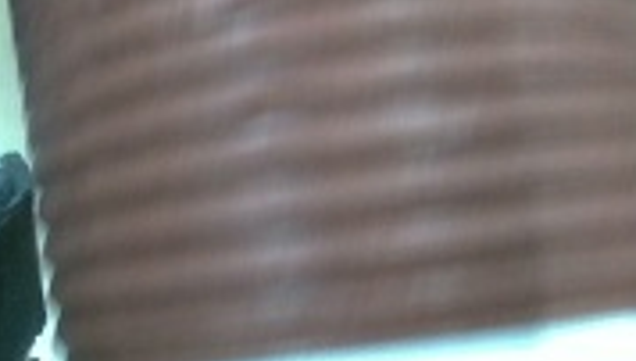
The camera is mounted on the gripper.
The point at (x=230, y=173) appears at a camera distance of 6.9 cm.
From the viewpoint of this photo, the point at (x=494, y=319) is 6.9 cm away.
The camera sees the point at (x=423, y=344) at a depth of 6.8 cm.
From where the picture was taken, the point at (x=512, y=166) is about 6.9 cm away.
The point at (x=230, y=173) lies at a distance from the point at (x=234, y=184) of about 0.1 cm.
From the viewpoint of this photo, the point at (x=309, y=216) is 6.7 cm away.
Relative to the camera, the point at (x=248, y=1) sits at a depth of 6.8 cm.
